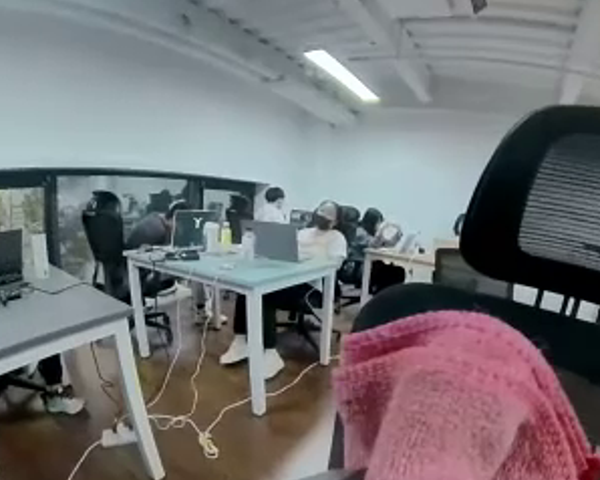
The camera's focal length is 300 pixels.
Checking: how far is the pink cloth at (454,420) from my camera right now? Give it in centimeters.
Depth: 6.0 cm.
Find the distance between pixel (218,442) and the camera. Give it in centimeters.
It's 128.8 cm away.
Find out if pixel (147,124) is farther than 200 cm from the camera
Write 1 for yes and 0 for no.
1
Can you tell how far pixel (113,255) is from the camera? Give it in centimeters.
Maybe 216.6 cm.
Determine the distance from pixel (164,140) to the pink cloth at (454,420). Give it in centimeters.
Straight line: 376.7 cm.
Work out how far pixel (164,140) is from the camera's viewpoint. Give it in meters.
Around 3.339 m.
